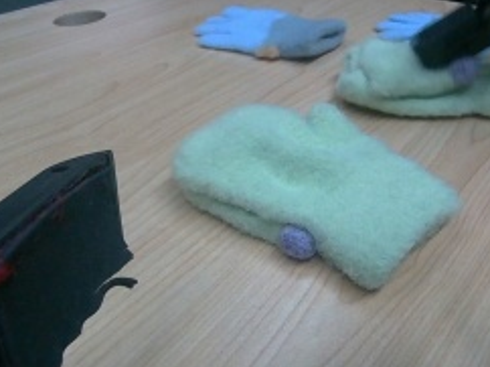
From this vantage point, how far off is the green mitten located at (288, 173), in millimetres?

190 millimetres

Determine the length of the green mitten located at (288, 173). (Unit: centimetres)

10.6 centimetres

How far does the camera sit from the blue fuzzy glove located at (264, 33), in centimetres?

35.2 centimetres

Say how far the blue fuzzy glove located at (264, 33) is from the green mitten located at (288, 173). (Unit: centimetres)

19.5 centimetres

